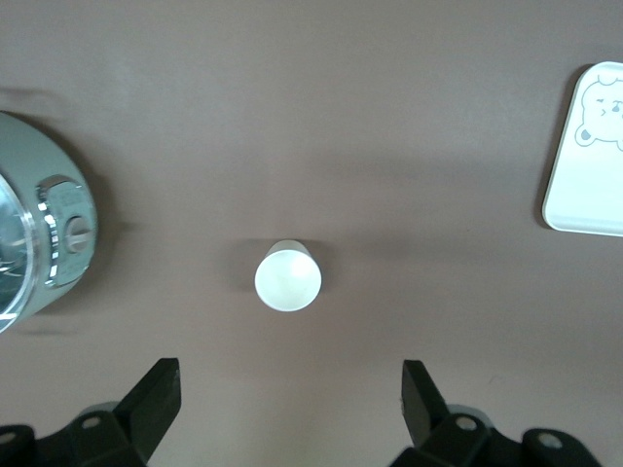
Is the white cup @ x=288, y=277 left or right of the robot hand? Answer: left
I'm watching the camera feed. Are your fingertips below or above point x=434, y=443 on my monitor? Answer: above
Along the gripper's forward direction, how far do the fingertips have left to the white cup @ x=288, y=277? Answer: ~11 inches
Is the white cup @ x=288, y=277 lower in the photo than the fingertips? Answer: no
